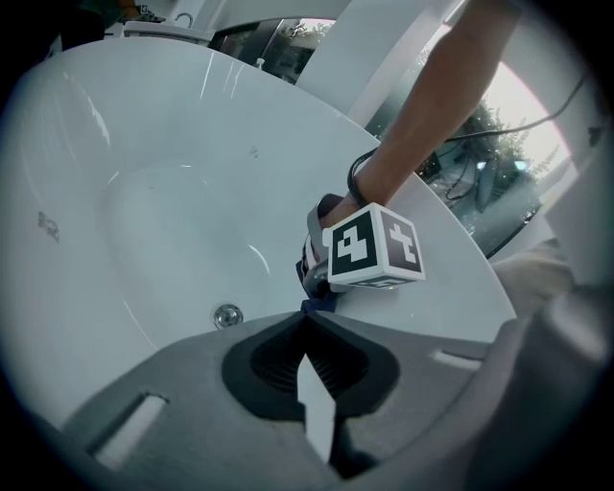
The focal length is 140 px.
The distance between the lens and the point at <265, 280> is 0.364 meters.
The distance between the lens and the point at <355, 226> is 0.136 meters.
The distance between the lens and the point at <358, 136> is 0.237 meters.
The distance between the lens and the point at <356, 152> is 0.247 meters.
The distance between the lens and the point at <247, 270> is 0.363 meters.
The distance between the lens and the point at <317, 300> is 0.242 meters.
